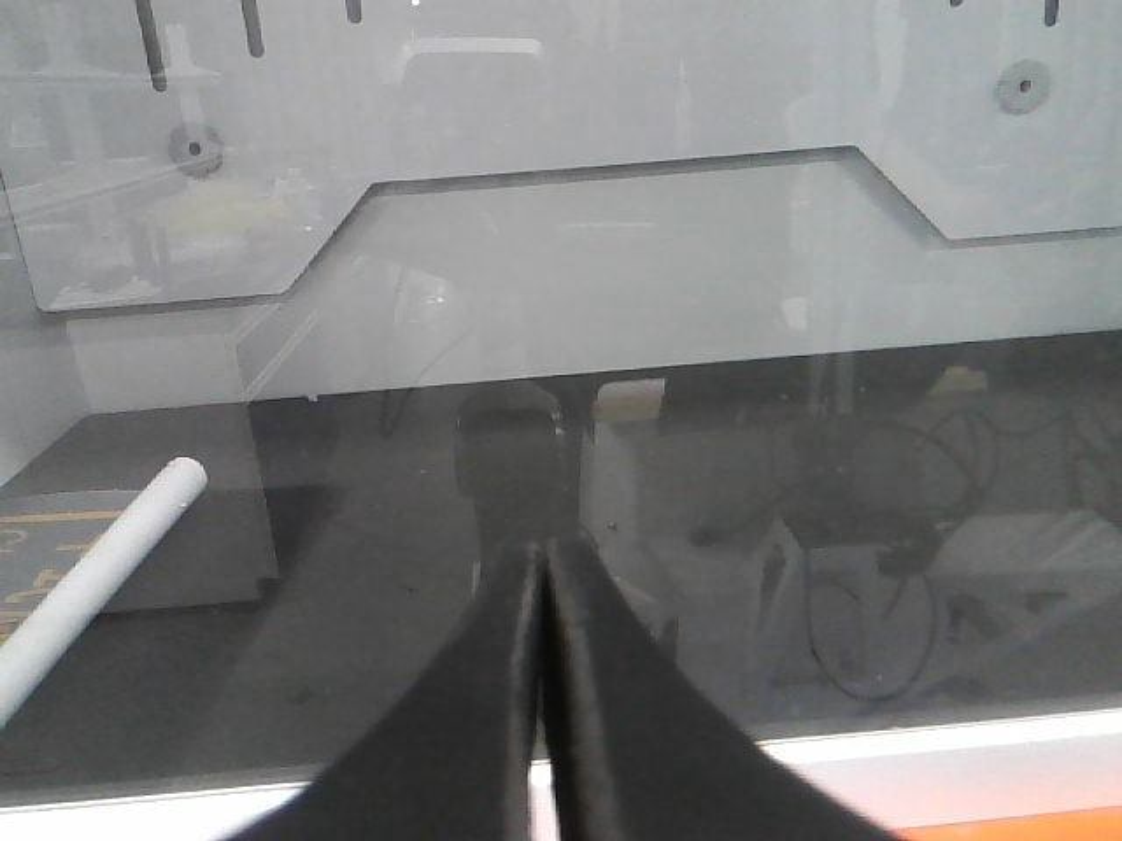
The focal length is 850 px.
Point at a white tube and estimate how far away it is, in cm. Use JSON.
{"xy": [32, 649], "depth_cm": 52.0}
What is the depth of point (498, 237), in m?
0.924
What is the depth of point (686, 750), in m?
0.068
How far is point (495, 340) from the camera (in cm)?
97.4
